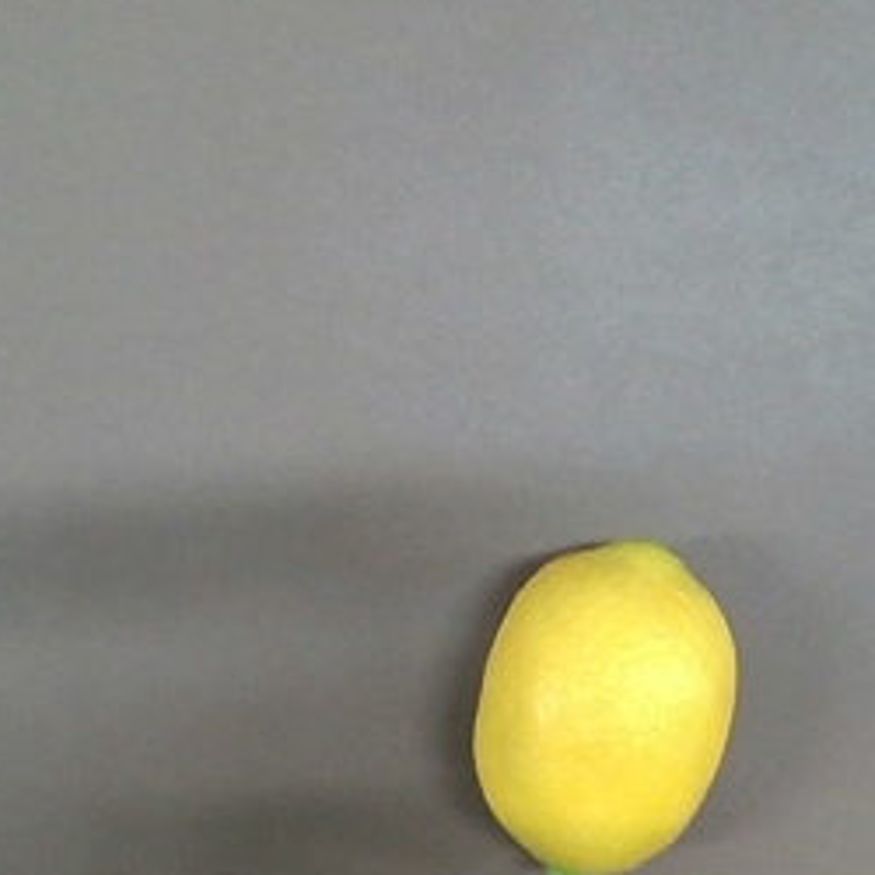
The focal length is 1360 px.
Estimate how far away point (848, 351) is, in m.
0.360
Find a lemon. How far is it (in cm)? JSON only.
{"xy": [603, 705], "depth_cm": 31.5}
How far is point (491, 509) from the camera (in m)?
0.368
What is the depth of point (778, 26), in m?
0.345
